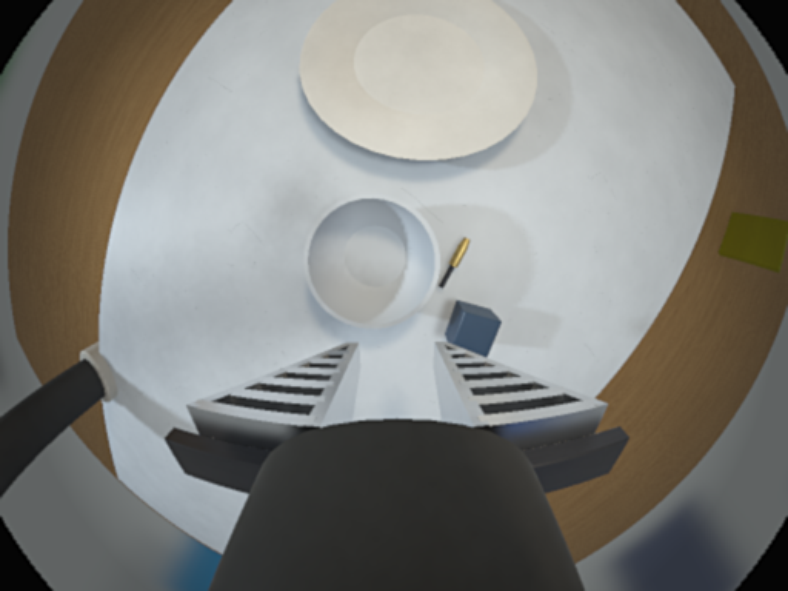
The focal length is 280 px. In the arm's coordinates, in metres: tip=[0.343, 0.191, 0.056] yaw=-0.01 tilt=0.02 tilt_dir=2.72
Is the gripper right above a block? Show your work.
Block: pixel (473, 328)
Going straight down, the gripper lands at: (398, 300)
Gap right in the picture ≈ 0.049 m
Gap up in the picture ≈ -0.016 m
Picture right, in the arm's axes = (cos(yaw), sin(yaw)) = (cos(-0.01), sin(-0.01)) = (1.000, -0.010)
Picture up, in the arm's axes = (-sin(yaw), cos(yaw)) = (0.010, 1.000)
Move = gap right × picture right + gap up × picture up = 0.049 × (1.000, -0.010) + (-0.016) × (0.010, 1.000) = (0.049, -0.016) m
Goal = tip + move = (0.343, 0.191) + (0.049, -0.016) = (0.392, 0.175) m
Length of the move = √(0.049² + (-0.016)²) = 0.052 m
Lined up (within 0.02 m)? 0.052 ≥ 0.02, so no
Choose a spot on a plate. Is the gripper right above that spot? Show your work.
Plate: pixel (419, 74)
Going straight down, the gripper lands at: (398, 300)
Gap right in the picture ≈ 0.015 m
Gap up in the picture ≈ 0.164 m
Picture right, in the arm's axes = (cos(yaw), sin(yaw)) = (cos(-0.01), sin(-0.01)) = (1.000, -0.010)
Picture up, in the arm's axes = (-sin(yaw), cos(yaw)) = (0.010, 1.000)
Move = gap right × picture right + gap up × picture up = 0.015 × (1.000, -0.010) + 0.164 × (0.010, 1.000) = (0.017, 0.164) m
Goal = tip + move = (0.343, 0.191) + (0.017, 0.164) = (0.360, 0.355) m
Length of the move = √(0.017² + 0.164²) = 0.165 m
Lined up (within 0.02 m)? 0.165 ≥ 0.02, so no
